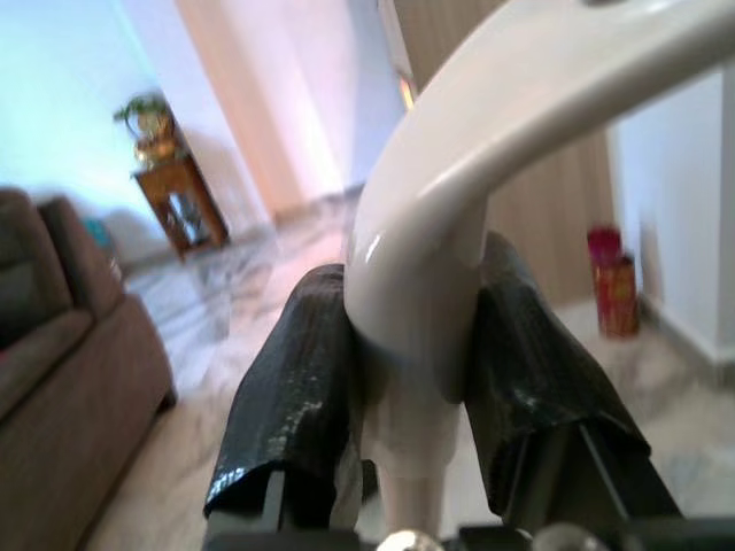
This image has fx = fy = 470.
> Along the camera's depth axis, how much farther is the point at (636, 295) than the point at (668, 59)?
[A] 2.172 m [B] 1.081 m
B
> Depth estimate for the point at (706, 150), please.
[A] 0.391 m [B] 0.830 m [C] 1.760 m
B
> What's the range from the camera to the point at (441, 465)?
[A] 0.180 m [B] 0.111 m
B
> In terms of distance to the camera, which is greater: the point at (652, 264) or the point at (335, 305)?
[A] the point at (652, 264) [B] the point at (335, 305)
A
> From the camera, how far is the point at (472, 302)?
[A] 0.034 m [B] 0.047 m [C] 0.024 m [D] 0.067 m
D
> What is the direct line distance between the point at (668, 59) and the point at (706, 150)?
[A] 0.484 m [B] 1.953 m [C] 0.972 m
C
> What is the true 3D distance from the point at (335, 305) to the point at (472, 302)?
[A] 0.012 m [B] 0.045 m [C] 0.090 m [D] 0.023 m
D
